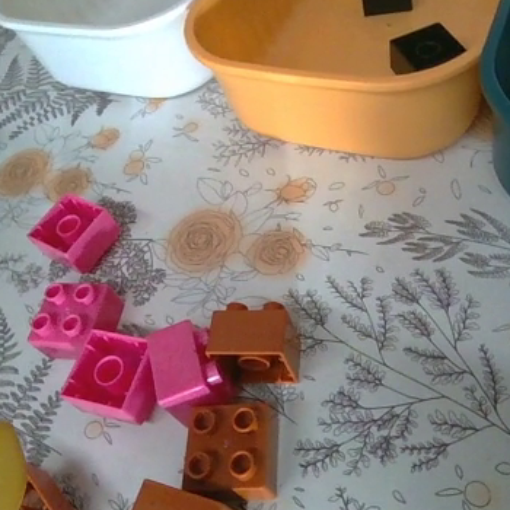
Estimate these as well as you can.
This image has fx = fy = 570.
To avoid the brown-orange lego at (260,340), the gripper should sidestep right.
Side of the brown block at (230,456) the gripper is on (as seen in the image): right
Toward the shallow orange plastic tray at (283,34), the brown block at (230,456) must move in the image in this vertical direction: up.
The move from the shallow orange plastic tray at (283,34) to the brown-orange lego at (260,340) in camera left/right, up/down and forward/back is 0.2 inches to the left, 6.8 inches down and 6.1 inches back.
